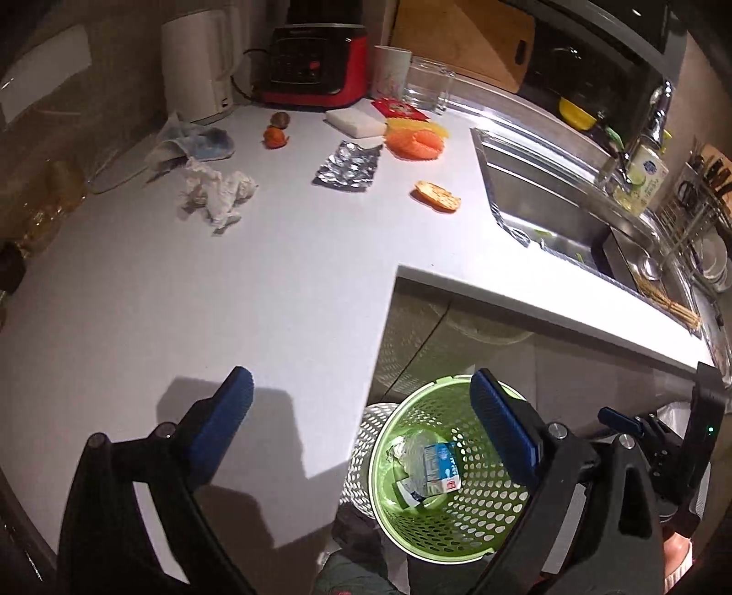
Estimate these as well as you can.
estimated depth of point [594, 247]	24.5 inches
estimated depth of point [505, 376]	16.0 inches
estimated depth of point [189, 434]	2.6 inches
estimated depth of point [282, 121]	15.2 inches
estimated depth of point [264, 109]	18.2 inches
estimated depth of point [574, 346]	11.5 inches
